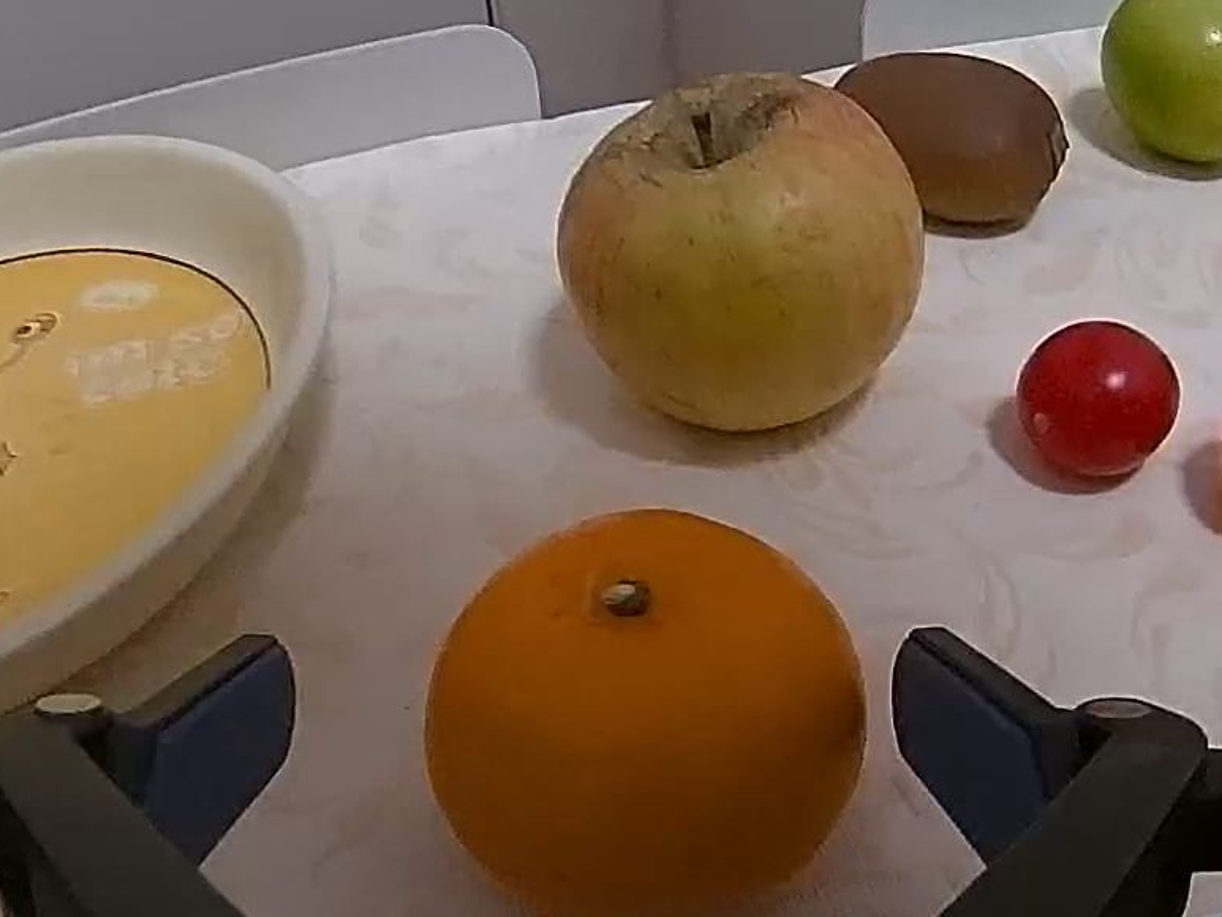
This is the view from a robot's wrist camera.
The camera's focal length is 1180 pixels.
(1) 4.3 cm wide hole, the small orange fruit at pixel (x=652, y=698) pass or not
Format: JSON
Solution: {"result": false}
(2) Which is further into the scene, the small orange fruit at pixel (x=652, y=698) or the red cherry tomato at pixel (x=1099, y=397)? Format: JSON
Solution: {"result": "red cherry tomato"}
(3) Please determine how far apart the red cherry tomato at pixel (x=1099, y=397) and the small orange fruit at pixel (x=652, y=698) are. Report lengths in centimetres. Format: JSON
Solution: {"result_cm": 11.8}
